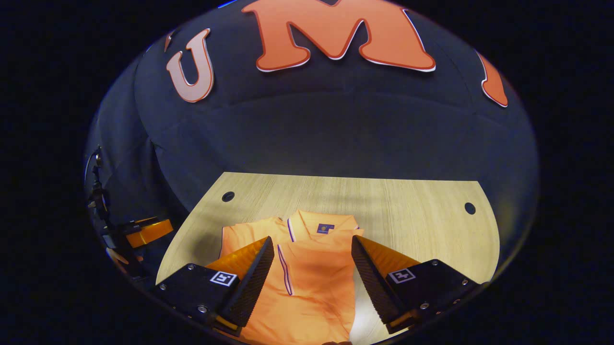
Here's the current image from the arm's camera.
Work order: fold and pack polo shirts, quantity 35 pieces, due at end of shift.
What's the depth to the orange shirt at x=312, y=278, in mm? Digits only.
252

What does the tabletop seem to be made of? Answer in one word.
Wood

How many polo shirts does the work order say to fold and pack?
The work order says to fold and pack 35 pieces.

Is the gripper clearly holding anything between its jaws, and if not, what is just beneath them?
Nothing clearly held; a garment lies beneath

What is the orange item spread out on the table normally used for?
It is normally worn as clothing on the upper body.

